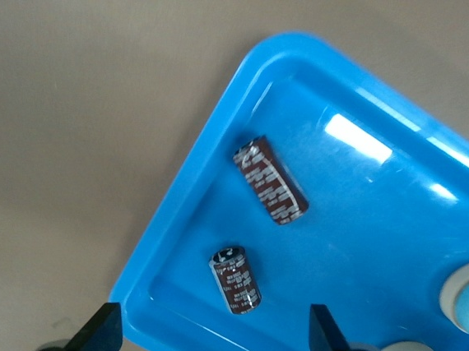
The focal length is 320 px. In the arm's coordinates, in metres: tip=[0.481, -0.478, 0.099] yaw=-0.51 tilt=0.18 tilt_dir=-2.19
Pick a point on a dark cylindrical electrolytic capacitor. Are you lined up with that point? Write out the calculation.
Dark cylindrical electrolytic capacitor: pixel (229, 265)
Where the gripper would land: (224, 252)
Offset right in the image ≈ 0.004 m
Offset up in the image ≈ -0.006 m
Image right, in the arm's axes = (cos(yaw), sin(yaw)) = (cos(-0.51), sin(-0.51)) = (0.873, -0.488)
Image up, in the arm's axes = (-sin(yaw), cos(yaw)) = (0.488, 0.873)
Move = offset right · image right + offset up · image up = 0.004 · (0.873, -0.488) + (-0.006) · (0.488, 0.873) = (0.001, -0.007) m
Target = tip + move = (0.481, -0.478) + (0.001, -0.007) = (0.482, -0.485) m
Distance to move = √(0.001² + (-0.007)²) = 0.007 m
Lined up (within 0.02 m)? 0.007 < 0.02, so yes
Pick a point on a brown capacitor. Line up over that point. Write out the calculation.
Brown capacitor: pixel (267, 176)
Where the gripper would land: (224, 252)
Offset right in the image ≈ 0.032 m
Offset up in the image ≈ 0.061 m
Image right, in the arm's axes = (cos(yaw), sin(yaw)) = (cos(-0.51), sin(-0.51)) = (0.873, -0.488)
Image up, in the arm's axes = (-sin(yaw), cos(yaw)) = (0.488, 0.873)
Move = offset right · image right + offset up · image up = 0.032 · (0.873, -0.488) + 0.061 · (0.488, 0.873) = (0.058, 0.038) m
Target = tip + move = (0.481, -0.478) + (0.058, 0.038) = (0.539, -0.440) m
Distance to move = √(0.058² + 0.038²) = 0.069 m
Lined up before the move (within 0.02 m)? 0.069 ≥ 0.02, so no
